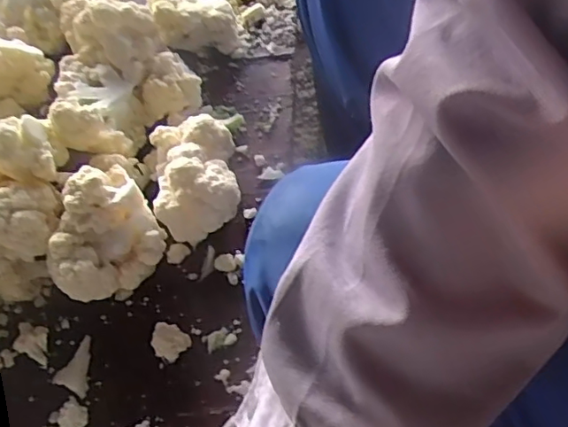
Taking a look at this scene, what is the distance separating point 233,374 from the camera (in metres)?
0.41

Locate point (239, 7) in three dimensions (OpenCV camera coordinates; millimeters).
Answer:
(-46, -214, 604)

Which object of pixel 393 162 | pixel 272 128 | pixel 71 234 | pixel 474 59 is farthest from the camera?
pixel 272 128

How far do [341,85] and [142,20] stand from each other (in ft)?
0.71

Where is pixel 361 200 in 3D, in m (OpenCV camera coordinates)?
(0.036, -0.006, 0.269)

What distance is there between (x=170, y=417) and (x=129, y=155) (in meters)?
0.22

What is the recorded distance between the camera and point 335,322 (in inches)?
10.16

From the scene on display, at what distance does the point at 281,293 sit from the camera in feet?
0.92

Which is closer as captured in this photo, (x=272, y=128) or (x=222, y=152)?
(x=222, y=152)

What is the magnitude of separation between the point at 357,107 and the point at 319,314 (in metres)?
0.21

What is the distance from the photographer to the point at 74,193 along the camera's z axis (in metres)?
0.42

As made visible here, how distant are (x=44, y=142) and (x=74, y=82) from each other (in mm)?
83

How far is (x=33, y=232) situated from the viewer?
1.408 ft

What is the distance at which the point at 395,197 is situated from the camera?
25.1 cm

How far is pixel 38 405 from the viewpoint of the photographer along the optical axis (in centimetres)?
42.0

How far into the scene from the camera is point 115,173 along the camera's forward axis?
44.4cm

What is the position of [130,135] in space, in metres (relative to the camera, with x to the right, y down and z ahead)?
(-0.136, -0.069, 0.517)

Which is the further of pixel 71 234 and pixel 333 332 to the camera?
pixel 71 234

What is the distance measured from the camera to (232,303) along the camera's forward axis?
44.2cm

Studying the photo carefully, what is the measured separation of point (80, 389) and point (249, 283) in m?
0.16

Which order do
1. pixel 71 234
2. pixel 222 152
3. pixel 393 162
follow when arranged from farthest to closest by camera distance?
pixel 222 152 → pixel 71 234 → pixel 393 162

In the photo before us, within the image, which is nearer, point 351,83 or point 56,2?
point 351,83

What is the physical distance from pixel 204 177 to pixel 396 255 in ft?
0.70
